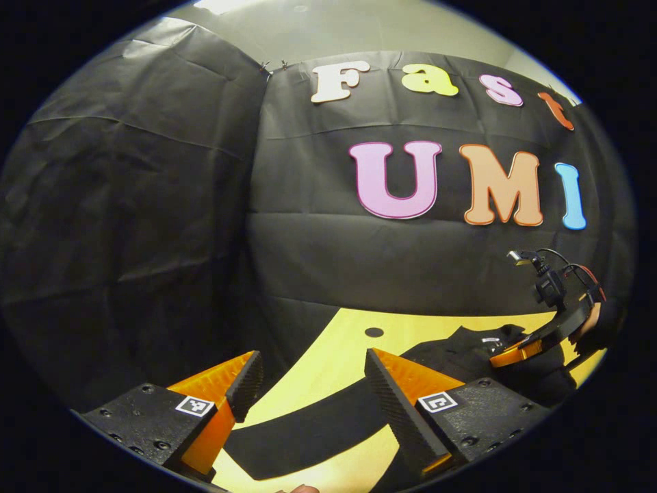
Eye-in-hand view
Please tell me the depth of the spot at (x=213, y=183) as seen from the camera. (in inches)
22.7
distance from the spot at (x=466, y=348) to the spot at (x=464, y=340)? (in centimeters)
3.1
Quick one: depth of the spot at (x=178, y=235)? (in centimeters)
46.3
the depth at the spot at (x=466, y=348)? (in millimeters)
356
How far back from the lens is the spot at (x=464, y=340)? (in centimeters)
38.4
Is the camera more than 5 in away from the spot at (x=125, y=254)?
yes
